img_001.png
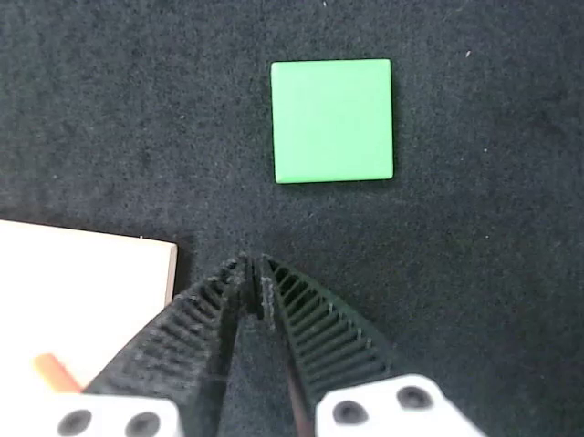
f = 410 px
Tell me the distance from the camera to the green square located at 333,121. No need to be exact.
The distance from the camera to the green square located at 333,121 is 0.12 m.

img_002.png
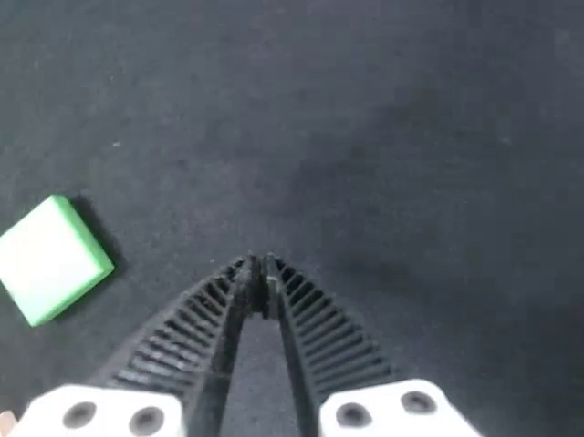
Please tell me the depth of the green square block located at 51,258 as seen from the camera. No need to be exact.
The green square block located at 51,258 sits 0.15 m from the camera.

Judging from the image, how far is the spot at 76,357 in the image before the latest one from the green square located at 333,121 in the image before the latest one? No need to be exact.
The 3D distance between the spot at 76,357 in the image before the latest one and the green square located at 333,121 in the image before the latest one comes to 0.11 m.

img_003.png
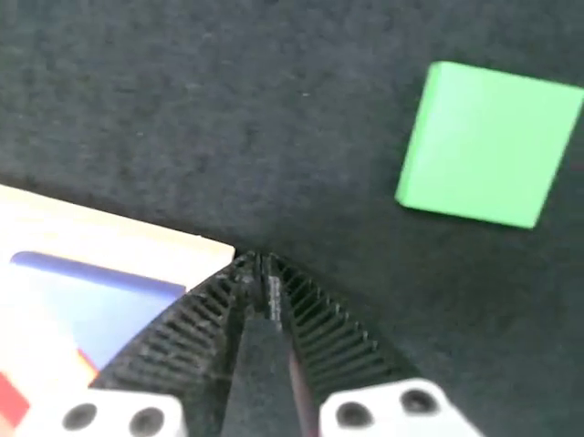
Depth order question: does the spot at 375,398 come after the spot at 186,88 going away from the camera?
nope

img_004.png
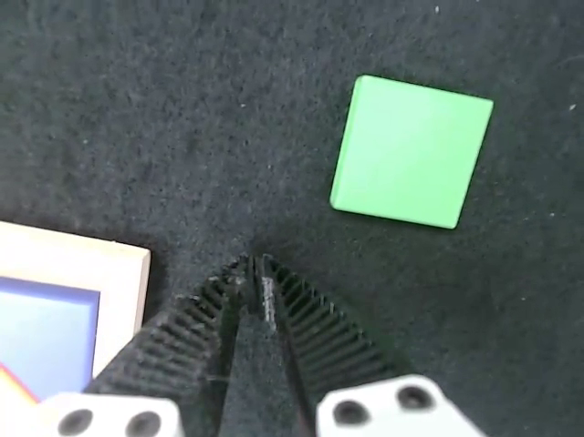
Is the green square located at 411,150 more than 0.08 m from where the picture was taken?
yep

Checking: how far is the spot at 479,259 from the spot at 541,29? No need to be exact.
A straight line from the spot at 479,259 to the spot at 541,29 would be 0.07 m long.

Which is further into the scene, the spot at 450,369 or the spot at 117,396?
Ranking the spot at 450,369 and the spot at 117,396 by depth, the farther comes out as the spot at 450,369.

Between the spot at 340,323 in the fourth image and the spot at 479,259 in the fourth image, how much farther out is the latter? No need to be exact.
The additional distance from the camera to the spot at 479,259 in the fourth image, beyond the spot at 340,323 in the fourth image, is 0.03 m.

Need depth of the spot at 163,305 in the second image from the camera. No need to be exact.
The distance from the camera to the spot at 163,305 in the second image is 0.16 m.

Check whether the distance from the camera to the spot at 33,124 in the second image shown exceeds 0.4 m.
nope

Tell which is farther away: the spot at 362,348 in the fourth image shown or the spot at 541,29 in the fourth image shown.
Between the spot at 362,348 in the fourth image shown and the spot at 541,29 in the fourth image shown, the greater distance from the camera belongs to the spot at 541,29 in the fourth image shown.

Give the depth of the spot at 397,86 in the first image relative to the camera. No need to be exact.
The distance between the lens and the spot at 397,86 in the first image is 0.13 m.

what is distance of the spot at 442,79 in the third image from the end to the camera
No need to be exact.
The scene depth at the spot at 442,79 in the third image from the end is 0.14 m.

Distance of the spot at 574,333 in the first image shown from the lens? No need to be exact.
Measured from the camera, the spot at 574,333 in the first image shown is 0.14 m away.

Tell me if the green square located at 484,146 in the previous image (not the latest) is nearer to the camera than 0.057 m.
nope

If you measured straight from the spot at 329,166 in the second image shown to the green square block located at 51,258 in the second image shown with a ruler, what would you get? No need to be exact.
Straight-line distance, the spot at 329,166 in the second image shown to the green square block located at 51,258 in the second image shown: 0.11 m.

